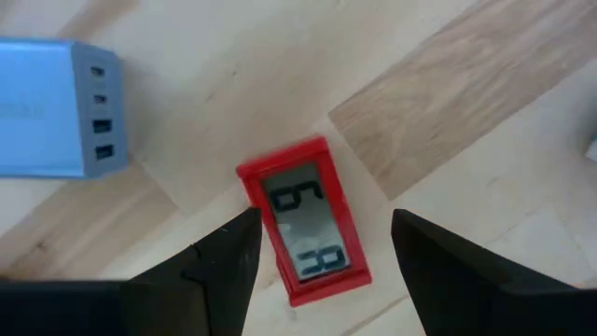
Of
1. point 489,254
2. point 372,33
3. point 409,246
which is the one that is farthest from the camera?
point 372,33

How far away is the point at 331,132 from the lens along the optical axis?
121 millimetres

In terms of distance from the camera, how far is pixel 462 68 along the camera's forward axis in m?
0.117

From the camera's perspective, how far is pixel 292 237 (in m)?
0.119

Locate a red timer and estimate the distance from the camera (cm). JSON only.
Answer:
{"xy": [308, 227], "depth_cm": 11.8}

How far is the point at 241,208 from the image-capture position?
126 mm

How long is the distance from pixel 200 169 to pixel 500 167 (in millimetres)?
123

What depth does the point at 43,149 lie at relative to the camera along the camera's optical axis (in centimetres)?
9.4

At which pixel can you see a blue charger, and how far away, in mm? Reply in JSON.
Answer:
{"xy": [51, 110], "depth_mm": 92}

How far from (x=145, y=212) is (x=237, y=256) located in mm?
69

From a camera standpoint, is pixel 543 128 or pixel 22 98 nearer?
pixel 22 98

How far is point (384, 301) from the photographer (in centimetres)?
13.6

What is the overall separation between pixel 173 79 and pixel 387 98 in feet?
0.271

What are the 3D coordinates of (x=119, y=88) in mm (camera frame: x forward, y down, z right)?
(114, -31, -68)

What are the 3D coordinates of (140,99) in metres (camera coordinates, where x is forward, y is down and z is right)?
(0.117, -0.028, -0.061)

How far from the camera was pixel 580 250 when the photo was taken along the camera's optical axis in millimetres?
133

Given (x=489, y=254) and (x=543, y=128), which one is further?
(x=543, y=128)

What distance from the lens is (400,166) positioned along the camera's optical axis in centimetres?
12.4

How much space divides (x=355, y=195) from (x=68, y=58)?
108mm
